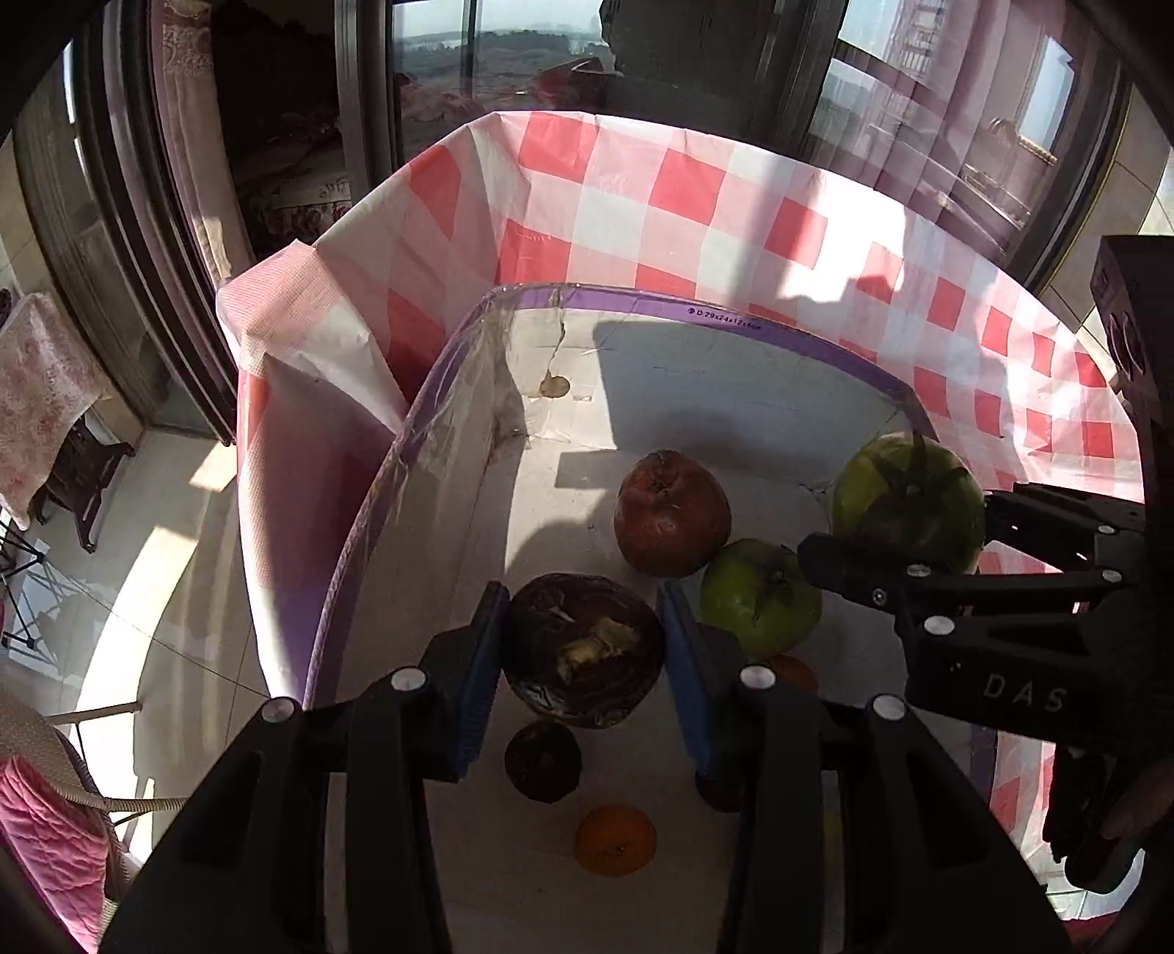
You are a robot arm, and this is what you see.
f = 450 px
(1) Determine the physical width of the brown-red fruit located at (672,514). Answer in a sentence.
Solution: A gripper closing on the brown-red fruit located at (672,514) needs an opening of about 6.1 centimetres.
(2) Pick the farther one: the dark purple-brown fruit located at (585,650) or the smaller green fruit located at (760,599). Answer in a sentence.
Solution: Between the dark purple-brown fruit located at (585,650) and the smaller green fruit located at (760,599), the more distant from the lens is the smaller green fruit.
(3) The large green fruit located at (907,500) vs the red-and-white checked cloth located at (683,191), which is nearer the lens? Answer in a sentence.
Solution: Between the red-and-white checked cloth located at (683,191) and the large green fruit located at (907,500), the nearer to the camera turns out to be the large green fruit.
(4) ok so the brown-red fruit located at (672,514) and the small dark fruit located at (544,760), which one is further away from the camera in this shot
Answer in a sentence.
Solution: Of the brown-red fruit located at (672,514) and the small dark fruit located at (544,760), the more distant from the viewpoint is the brown-red fruit.
